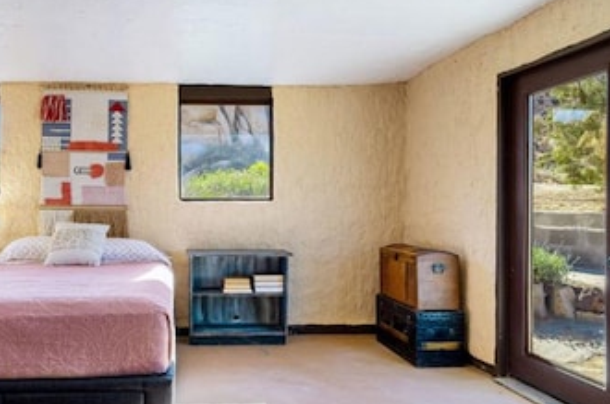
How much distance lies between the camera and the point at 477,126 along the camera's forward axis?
4.23m

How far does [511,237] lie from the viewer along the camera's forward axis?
394 centimetres

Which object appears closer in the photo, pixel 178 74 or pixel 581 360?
pixel 581 360

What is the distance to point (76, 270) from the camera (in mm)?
3696

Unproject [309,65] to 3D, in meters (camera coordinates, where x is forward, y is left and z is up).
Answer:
(4.56, -0.01, 1.14)

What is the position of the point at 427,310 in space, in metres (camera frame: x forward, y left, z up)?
(4.26, -0.90, -0.84)

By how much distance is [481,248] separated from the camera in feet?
13.7

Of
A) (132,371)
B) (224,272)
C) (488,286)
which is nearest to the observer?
(132,371)

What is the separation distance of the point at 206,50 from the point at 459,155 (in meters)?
2.14

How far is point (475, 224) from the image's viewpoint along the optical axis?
4.22 m

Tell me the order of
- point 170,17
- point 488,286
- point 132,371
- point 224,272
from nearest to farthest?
point 132,371, point 170,17, point 488,286, point 224,272

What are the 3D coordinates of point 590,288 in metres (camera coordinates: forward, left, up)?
(3.25, -1.54, -0.49)

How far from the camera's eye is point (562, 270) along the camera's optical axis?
11.5ft

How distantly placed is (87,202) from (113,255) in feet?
2.76

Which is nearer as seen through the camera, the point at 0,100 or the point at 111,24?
the point at 111,24

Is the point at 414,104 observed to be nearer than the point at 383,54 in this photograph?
No

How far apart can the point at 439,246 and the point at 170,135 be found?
8.50ft

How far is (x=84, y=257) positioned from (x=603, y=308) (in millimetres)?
3396

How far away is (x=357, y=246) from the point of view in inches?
210

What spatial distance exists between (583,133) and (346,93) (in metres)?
2.41

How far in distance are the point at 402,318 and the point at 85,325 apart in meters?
2.78

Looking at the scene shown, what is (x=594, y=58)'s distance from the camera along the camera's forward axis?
324 cm

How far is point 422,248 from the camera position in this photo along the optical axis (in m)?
4.83
